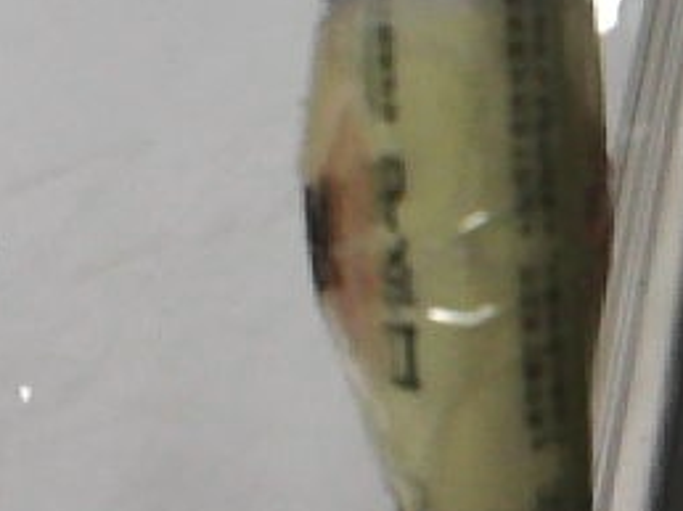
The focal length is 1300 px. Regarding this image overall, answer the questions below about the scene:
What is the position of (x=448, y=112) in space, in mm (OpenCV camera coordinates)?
(7, -9, 83)

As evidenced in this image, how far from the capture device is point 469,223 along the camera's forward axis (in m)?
0.085

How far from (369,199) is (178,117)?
166 mm

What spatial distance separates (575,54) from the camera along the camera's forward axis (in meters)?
0.086

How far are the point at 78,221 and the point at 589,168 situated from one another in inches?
6.34

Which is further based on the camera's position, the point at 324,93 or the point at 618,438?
the point at 618,438

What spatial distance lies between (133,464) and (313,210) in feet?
0.436

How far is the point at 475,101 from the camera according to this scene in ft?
0.272

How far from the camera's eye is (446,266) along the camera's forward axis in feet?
0.281

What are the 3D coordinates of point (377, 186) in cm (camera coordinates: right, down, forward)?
(0.2, -0.5, 8.6)

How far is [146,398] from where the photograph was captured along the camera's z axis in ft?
0.728

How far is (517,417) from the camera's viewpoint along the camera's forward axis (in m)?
0.088

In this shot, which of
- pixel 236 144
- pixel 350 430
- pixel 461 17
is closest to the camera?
pixel 461 17

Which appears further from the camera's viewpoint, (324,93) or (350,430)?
(350,430)

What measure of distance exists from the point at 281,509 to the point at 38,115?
0.086 m

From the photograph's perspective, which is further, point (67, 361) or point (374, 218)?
point (67, 361)

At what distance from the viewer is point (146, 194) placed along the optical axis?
9.46 inches

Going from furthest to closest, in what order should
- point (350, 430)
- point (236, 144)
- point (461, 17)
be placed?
point (236, 144) > point (350, 430) > point (461, 17)

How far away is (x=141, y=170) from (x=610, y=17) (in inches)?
4.04

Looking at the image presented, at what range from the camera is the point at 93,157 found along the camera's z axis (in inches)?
9.57

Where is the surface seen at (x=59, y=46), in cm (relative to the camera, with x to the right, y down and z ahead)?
(-5.2, -3.9, 25.4)

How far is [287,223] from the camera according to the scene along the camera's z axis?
24.0 centimetres
